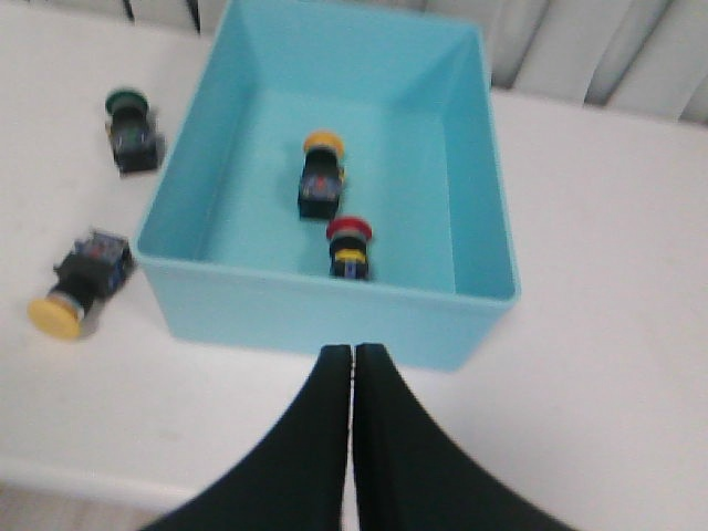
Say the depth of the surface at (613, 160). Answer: The surface at (613, 160) has a depth from the camera of 59.0 cm.
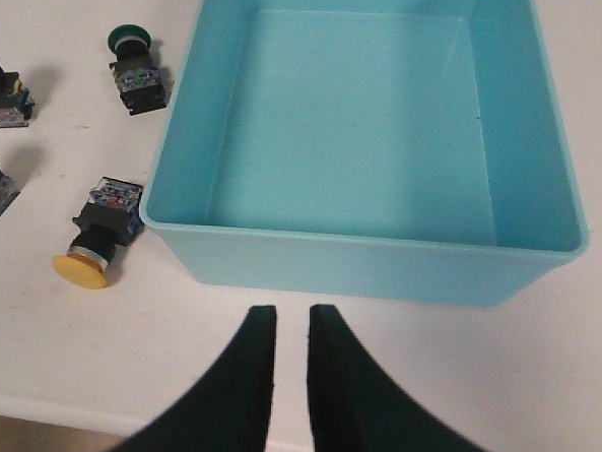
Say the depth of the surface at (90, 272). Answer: The surface at (90, 272) has a depth from the camera of 33.0 cm.
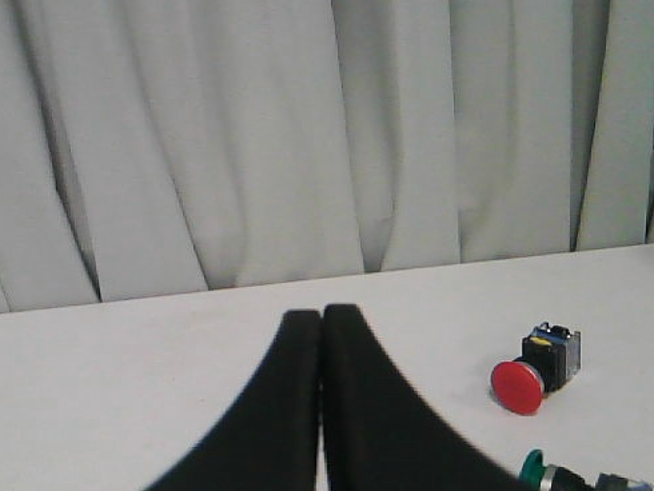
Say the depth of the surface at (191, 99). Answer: The surface at (191, 99) has a depth from the camera of 61.0 cm.
